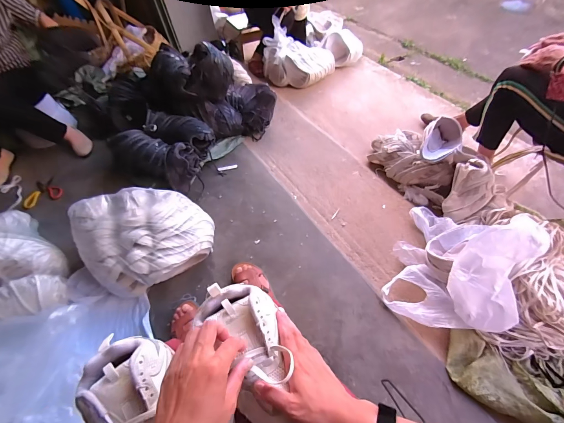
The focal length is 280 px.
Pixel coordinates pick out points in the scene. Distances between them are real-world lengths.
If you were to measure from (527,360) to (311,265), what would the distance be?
0.644m

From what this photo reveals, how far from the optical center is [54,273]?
91.1cm

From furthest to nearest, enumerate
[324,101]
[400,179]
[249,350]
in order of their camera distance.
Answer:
[324,101], [400,179], [249,350]

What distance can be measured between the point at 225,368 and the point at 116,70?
180.7cm

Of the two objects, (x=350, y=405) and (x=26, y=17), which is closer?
(x=350, y=405)

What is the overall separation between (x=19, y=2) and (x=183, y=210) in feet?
3.415

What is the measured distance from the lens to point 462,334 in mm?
801

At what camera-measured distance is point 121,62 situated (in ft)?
5.095

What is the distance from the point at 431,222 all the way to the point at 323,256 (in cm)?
43.4

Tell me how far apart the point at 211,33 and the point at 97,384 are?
2.038 meters

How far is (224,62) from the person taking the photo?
115.4cm

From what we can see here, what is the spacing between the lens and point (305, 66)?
1.549 m

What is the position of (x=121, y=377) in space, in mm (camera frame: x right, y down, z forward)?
(-221, 228, 382)

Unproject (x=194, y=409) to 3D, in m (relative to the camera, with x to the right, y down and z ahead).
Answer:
(-0.091, 0.207, 0.290)

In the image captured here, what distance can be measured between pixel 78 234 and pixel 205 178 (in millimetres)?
497

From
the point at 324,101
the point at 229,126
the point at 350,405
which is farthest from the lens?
the point at 324,101

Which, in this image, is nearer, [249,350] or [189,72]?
[249,350]

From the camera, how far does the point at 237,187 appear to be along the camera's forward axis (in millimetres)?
1206

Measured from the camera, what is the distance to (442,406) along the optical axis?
0.728 m

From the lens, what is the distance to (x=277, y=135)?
1.389 m

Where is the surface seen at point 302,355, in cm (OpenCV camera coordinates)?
(2.9, 20.8, 40.0)

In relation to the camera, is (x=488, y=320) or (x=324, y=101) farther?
(x=324, y=101)

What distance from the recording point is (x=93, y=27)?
171.1 cm
